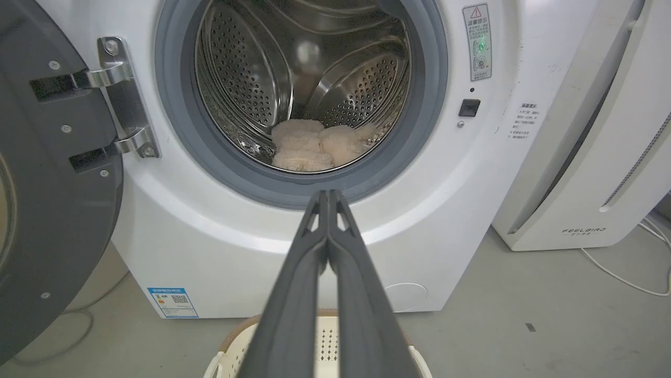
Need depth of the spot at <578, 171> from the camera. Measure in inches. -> 22.6 in.
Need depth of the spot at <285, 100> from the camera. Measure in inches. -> 24.2 in.
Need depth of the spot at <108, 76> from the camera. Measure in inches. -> 10.0 in.
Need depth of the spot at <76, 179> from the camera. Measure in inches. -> 10.1 in.
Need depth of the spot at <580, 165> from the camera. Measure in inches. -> 22.2 in.
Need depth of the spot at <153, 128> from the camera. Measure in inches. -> 12.5 in.
